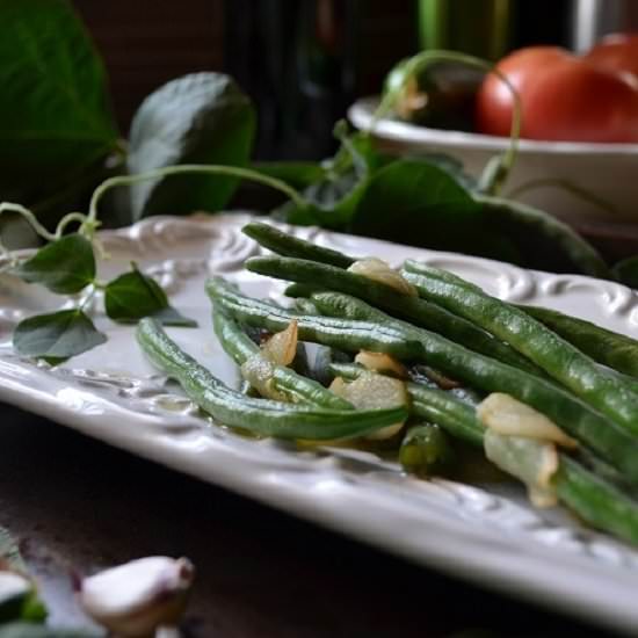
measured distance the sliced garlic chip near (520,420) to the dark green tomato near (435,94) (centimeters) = 38.3
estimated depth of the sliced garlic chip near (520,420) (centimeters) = 38.4
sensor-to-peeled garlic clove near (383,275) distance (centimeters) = 45.3
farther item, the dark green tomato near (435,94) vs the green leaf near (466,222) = dark green tomato
